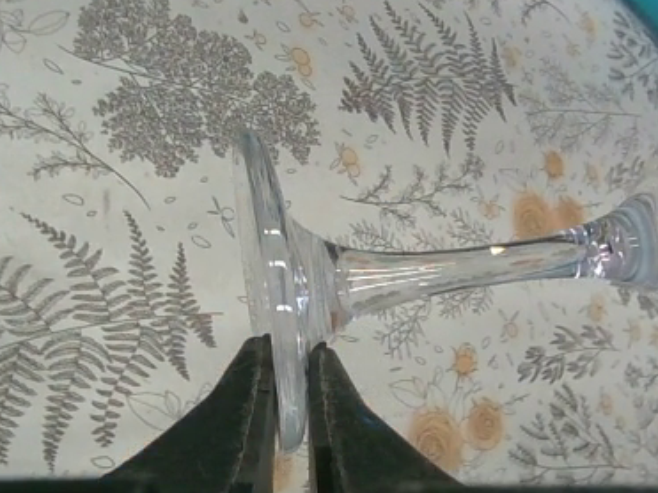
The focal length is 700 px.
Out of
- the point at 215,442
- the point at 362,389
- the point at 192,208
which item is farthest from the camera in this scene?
the point at 362,389

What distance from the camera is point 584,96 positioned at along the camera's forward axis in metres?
0.539

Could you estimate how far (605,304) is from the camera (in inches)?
19.51

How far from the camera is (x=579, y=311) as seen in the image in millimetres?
476

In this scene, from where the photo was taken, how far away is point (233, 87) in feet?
1.151

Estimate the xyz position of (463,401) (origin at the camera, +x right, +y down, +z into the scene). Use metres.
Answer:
(0.076, 0.088, 0.394)

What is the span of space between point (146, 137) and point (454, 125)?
0.207 metres

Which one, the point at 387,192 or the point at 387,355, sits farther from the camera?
the point at 387,192

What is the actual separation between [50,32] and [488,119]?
0.913ft

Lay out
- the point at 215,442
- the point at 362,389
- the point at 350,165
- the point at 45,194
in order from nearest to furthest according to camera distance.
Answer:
the point at 215,442 → the point at 45,194 → the point at 362,389 → the point at 350,165

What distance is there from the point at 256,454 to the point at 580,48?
531 millimetres

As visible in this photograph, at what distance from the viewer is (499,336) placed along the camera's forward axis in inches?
16.65

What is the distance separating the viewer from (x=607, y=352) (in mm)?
483

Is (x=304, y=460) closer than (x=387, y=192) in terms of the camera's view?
Yes

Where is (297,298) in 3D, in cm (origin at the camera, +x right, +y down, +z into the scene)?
(-0.7, 1.1, 14.0)

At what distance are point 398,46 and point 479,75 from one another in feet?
0.232

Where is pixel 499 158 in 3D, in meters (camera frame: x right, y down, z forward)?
(0.110, -0.057, 0.461)

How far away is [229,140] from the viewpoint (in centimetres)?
34.2

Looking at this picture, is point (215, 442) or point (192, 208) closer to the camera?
point (215, 442)

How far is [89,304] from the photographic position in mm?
283

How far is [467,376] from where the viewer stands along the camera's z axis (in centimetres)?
40.0

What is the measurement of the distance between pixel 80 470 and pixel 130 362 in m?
0.047

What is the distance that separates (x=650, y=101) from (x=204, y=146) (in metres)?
0.426
